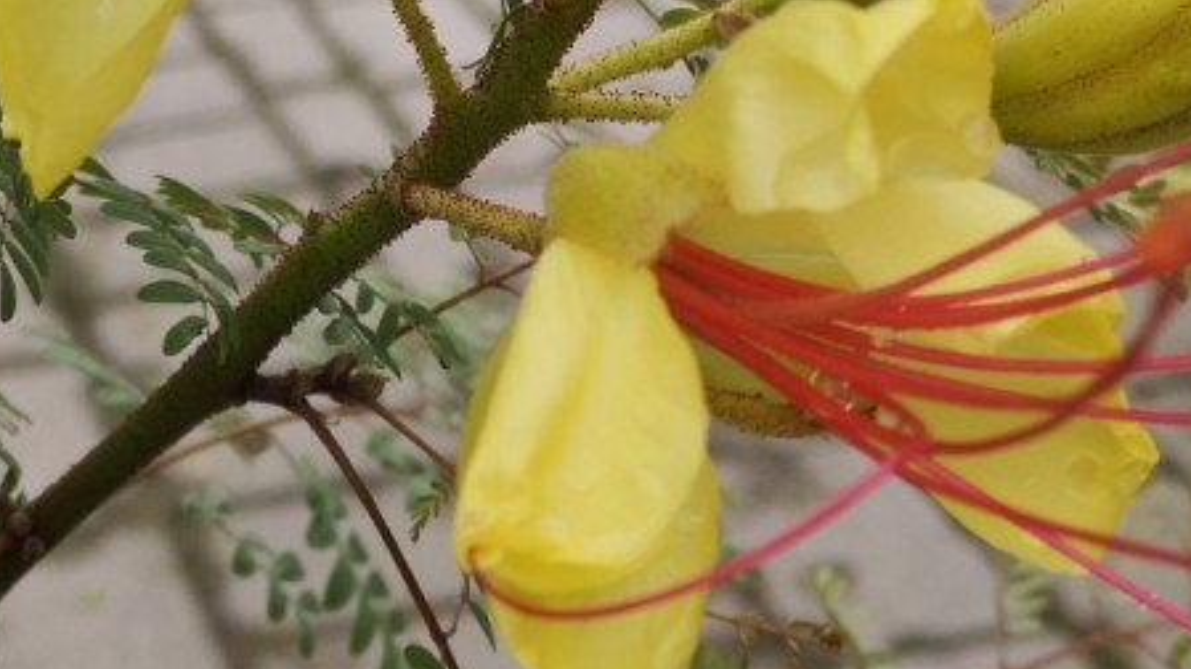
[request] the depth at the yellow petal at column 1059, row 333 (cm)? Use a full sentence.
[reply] The estimated depth of the yellow petal at column 1059, row 333 from the camera is 24 centimetres.
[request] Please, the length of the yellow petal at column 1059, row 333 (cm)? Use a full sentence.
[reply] Physically, the yellow petal at column 1059, row 333 is about 3 centimetres in length.
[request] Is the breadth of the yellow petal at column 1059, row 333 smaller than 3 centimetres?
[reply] Yes
